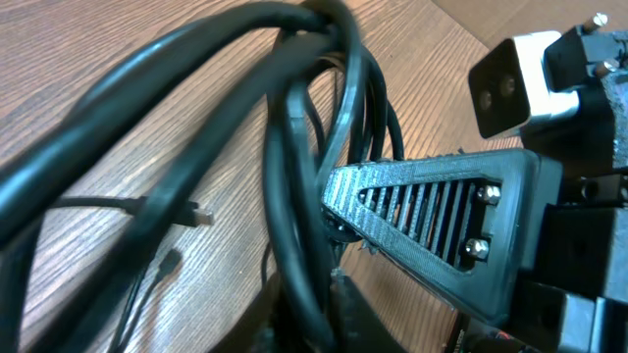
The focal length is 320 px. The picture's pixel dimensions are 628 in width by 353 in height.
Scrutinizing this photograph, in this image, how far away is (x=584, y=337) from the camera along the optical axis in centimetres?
8.8

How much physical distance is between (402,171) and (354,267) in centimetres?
24.1

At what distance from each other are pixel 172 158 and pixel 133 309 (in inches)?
5.61

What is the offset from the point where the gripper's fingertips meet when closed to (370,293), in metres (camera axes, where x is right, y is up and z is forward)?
(0.060, -0.090, 0.243)

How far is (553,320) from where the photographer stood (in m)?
0.093

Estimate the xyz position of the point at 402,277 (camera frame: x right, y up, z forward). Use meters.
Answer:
(0.099, -0.114, 0.359)

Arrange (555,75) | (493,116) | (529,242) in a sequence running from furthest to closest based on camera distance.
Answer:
(493,116), (555,75), (529,242)

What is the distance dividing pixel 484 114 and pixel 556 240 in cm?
7.9

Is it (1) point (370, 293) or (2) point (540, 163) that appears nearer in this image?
(2) point (540, 163)

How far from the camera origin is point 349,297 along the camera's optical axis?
0.076m

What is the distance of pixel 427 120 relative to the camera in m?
0.478

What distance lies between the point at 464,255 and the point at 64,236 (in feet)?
0.999

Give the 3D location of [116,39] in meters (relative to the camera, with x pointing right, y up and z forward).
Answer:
(-0.222, 0.154, 0.353)

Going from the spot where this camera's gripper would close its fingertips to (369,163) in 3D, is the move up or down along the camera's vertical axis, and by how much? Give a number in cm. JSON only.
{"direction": "up", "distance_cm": 3.9}

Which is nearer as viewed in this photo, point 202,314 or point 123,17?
point 202,314

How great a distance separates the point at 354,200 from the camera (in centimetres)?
12.5

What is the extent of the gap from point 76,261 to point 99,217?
0.130 feet

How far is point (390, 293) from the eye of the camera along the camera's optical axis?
0.347 meters

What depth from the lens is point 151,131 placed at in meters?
0.326

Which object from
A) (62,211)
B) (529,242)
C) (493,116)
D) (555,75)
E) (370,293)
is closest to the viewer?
(529,242)

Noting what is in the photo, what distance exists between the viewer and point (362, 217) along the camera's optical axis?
0.124 meters

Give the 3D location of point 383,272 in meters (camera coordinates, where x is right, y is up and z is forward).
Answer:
(0.076, -0.106, 0.353)

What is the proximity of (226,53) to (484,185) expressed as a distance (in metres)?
0.365

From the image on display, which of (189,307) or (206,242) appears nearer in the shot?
(189,307)

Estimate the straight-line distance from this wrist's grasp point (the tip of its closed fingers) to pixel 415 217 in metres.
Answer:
0.052

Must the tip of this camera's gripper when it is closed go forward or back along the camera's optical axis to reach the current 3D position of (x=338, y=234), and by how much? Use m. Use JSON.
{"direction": "forward", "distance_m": 0.034}

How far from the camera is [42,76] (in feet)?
1.018
